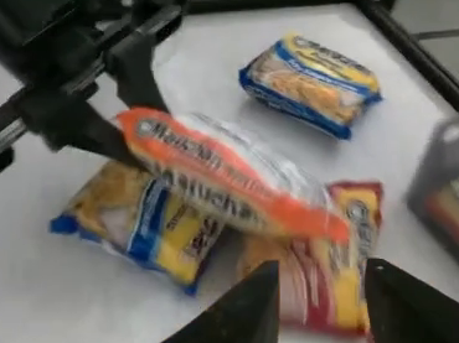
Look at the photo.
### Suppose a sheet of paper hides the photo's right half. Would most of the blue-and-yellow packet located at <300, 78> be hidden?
yes

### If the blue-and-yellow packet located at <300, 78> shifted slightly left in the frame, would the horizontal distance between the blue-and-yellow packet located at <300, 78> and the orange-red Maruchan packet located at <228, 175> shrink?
yes

